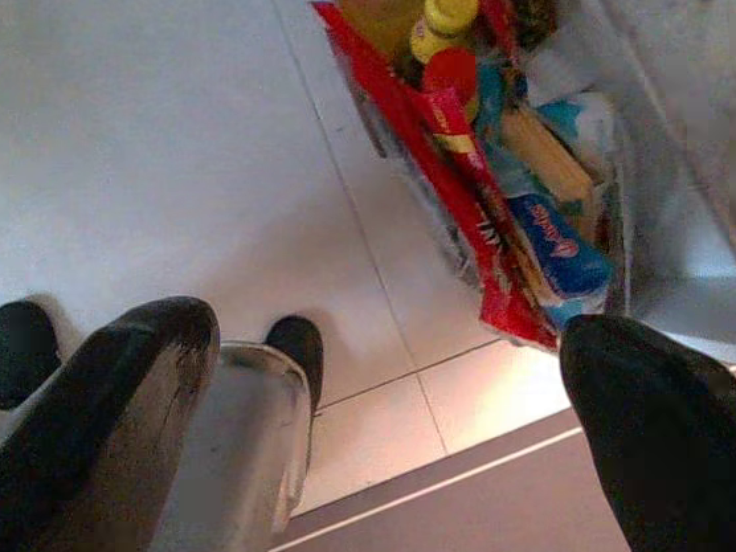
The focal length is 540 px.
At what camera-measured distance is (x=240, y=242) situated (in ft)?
2.040

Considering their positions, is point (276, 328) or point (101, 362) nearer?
point (101, 362)

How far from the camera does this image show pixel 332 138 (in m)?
0.617

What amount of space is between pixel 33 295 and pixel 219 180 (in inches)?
10.22

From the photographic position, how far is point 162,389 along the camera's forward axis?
7.5cm

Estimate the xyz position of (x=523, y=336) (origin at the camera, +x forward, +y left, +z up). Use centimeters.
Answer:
(40.7, -11.7, -4.6)

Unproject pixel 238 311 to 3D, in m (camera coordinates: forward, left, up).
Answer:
(0.634, 0.154, -0.043)

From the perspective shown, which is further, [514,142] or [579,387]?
[514,142]

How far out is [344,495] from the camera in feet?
2.195

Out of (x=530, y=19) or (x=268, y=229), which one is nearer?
(x=530, y=19)

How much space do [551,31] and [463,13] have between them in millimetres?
70

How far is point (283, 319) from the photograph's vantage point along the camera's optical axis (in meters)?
0.635

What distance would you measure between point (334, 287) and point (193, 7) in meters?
0.352

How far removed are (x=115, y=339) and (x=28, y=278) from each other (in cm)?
64.8

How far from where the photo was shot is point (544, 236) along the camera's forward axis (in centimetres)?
37.1

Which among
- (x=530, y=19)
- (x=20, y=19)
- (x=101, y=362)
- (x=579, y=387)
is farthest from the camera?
(x=20, y=19)

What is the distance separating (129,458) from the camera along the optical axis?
0.065 metres

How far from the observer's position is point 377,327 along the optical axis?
653 mm

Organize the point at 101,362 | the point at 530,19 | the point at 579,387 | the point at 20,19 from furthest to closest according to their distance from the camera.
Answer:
1. the point at 20,19
2. the point at 530,19
3. the point at 579,387
4. the point at 101,362

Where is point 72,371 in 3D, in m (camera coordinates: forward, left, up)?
(0.066, 0.037, -0.012)

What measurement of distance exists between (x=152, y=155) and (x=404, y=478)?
489mm

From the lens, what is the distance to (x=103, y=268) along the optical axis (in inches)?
24.16

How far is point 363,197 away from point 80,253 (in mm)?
336
